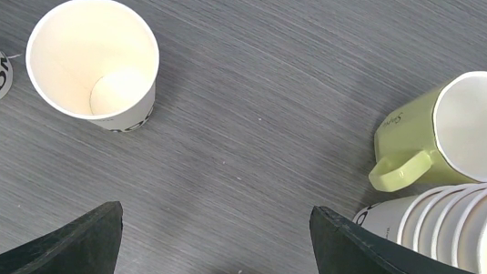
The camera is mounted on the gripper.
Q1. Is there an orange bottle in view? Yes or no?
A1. No.

Q2. At which pixel can you see the yellow-green mug, and how far away, in mm? Answer missing if you can't see it.
A2. (460, 130), 323 mm

